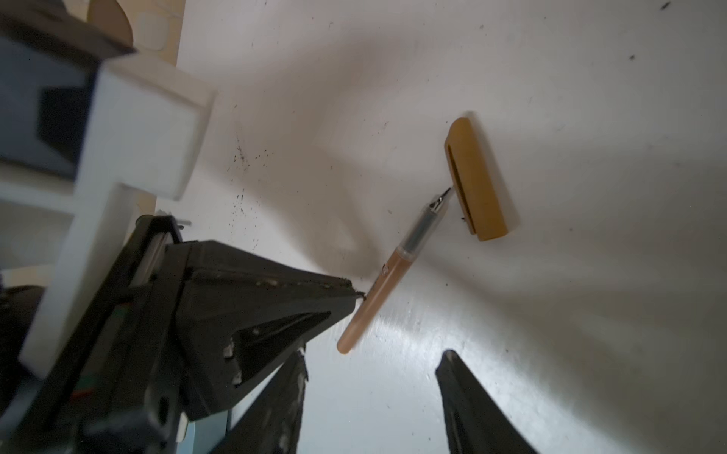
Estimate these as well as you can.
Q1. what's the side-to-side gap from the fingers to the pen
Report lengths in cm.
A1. 1.5 centimeters to the right

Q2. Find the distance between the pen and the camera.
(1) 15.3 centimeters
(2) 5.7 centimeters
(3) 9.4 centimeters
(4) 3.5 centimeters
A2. (1)

